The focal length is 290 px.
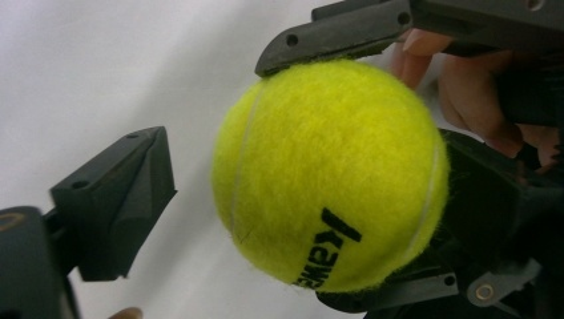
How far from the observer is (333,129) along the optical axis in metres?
0.062

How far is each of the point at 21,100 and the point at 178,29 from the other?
2.83 inches

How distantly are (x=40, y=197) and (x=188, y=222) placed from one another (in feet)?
0.216

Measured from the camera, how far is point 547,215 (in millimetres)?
60

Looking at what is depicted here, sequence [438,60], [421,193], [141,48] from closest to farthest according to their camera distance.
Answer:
[421,193], [141,48], [438,60]

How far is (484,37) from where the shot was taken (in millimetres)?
75

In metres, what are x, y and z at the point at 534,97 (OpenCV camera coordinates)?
(0.090, -0.022, 0.102)

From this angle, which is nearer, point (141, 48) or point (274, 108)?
point (274, 108)

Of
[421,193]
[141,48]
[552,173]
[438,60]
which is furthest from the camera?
[438,60]

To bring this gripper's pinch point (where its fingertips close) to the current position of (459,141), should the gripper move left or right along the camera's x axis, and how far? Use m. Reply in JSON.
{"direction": "right", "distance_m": 0.041}

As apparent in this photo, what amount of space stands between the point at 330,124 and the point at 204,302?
145 millimetres

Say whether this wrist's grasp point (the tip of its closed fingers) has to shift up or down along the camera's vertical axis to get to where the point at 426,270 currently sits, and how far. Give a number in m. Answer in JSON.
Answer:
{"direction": "down", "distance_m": 0.038}

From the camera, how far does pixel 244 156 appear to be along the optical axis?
0.229 ft

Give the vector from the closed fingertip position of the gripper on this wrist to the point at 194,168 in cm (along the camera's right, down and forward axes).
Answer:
(-4.9, 0.9, 3.9)

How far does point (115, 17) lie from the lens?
0.124 metres

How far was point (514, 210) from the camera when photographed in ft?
0.196

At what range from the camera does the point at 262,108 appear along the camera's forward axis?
7.0 cm

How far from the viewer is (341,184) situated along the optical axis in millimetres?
61

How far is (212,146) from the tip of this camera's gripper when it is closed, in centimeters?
5.7

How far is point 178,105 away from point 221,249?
0.263 ft

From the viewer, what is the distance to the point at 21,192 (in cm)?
12.7

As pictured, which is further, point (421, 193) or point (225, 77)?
point (225, 77)

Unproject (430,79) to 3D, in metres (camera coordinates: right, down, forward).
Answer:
(0.084, -0.046, 0.163)

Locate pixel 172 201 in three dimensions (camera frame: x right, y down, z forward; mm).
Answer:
(-56, 21, 147)

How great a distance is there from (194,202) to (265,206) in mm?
93

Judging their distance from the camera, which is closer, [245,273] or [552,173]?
[552,173]
